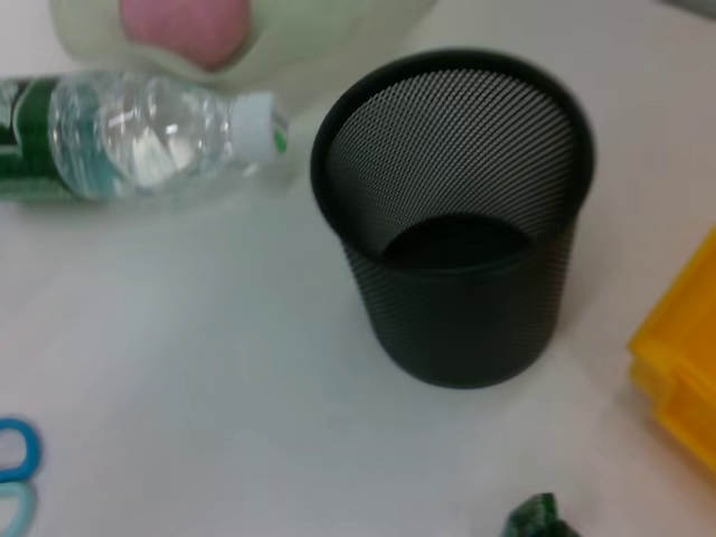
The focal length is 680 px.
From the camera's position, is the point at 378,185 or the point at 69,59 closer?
the point at 378,185

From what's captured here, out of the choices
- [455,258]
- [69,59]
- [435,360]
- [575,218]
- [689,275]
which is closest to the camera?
[575,218]

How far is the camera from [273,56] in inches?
13.83

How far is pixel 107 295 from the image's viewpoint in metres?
0.32

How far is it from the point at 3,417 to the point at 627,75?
12.70 inches

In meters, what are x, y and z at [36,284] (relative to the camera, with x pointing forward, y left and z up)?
(0.324, 0.156, -0.007)

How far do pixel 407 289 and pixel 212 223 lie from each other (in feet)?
0.53

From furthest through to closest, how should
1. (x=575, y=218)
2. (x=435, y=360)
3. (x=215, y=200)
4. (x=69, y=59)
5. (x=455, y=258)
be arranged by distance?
1. (x=69, y=59)
2. (x=215, y=200)
3. (x=455, y=258)
4. (x=435, y=360)
5. (x=575, y=218)

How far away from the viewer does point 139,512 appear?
0.27 m

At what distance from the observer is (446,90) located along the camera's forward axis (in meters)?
0.22

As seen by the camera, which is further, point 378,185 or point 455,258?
point 455,258

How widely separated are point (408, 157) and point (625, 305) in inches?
4.24

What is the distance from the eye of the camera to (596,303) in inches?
10.85

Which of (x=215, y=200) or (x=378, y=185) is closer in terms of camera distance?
(x=378, y=185)

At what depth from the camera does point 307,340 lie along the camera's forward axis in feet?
0.95

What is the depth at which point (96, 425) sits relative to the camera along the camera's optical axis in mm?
285

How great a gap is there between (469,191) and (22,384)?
0.21 meters

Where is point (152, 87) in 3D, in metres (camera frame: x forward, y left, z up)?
(0.301, 0.094, 0.081)

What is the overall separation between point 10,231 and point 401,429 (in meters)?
0.22

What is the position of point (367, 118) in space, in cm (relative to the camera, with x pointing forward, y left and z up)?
(22.1, -0.1, 5.0)

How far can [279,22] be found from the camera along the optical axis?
333 mm

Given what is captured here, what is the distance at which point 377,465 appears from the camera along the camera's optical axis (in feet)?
0.85

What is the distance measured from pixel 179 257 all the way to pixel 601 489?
0.672 feet
